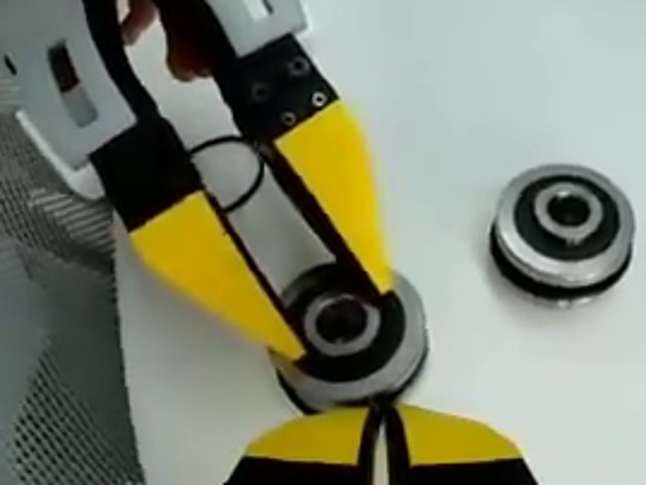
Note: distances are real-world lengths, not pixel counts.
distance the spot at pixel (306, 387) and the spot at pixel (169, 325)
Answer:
about 6.0 centimeters
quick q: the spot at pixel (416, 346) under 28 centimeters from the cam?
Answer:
yes
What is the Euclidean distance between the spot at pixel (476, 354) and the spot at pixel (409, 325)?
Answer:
about 2.4 centimeters
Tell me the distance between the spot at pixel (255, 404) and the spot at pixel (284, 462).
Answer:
about 5.8 centimeters
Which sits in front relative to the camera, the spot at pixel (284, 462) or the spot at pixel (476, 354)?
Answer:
the spot at pixel (284, 462)
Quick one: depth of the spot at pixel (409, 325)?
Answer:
about 12.7 centimeters
